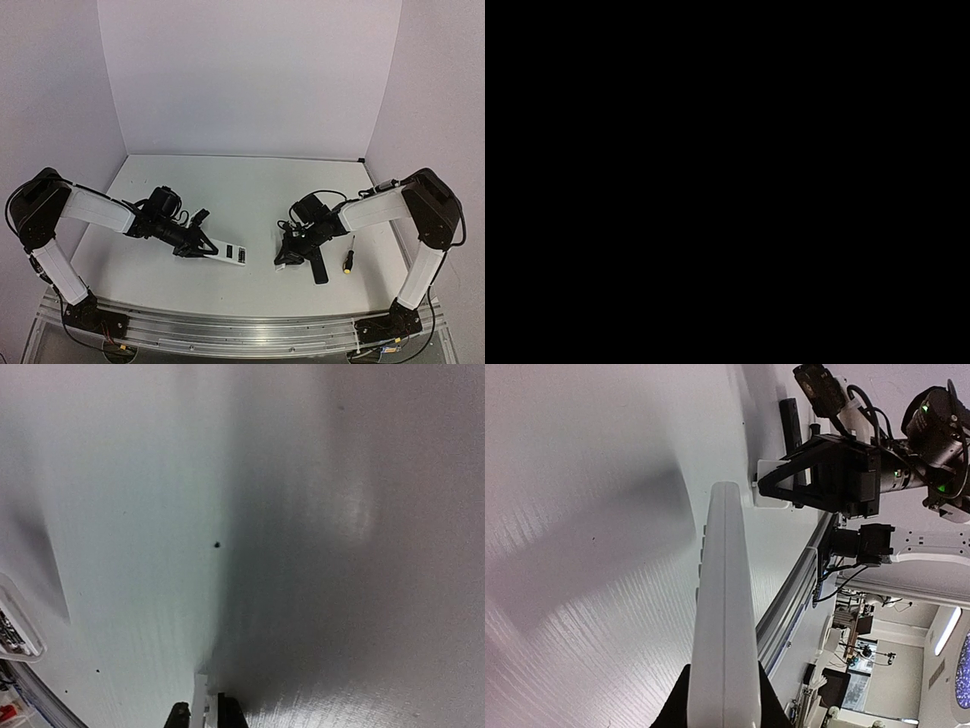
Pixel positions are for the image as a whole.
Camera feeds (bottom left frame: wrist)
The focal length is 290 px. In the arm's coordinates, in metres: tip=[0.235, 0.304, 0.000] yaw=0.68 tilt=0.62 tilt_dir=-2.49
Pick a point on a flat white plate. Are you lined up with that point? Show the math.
Flat white plate: at (202, 701)
Where the gripper would land if it went straight down: (213, 702)
Offset right in the picture ≈ 0.000 m
Offset up in the picture ≈ 0.010 m
Picture right, in the arm's axes = (cos(yaw), sin(yaw)) = (cos(0.68), sin(0.68)) = (0.778, 0.629)
Picture up, in the arm's axes = (-sin(yaw), cos(yaw)) = (-0.629, 0.778)
Move = offset right × picture right + offset up × picture up = 0.000 × (0.778, 0.629) + 0.010 × (-0.629, 0.778) = (-0.006, 0.008) m
Target = tip + move = (0.235, 0.304) + (-0.006, 0.008) = (0.229, 0.312) m
Distance to move = √((-0.006)² + 0.008²) = 0.010 m
Lined up (within 0.02 m)? 0.010 < 0.02, so yes
